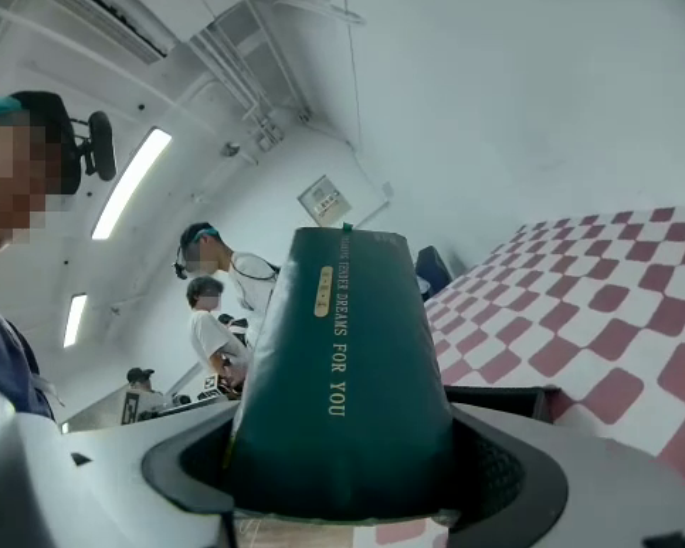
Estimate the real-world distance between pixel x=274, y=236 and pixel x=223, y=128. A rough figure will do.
~141 cm.
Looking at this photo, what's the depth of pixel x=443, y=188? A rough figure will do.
~139 cm.
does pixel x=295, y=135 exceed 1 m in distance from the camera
Yes.
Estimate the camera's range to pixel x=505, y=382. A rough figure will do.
~31 cm.
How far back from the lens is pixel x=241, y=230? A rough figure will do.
~276 cm.
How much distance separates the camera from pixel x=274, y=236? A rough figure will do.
~274 cm.
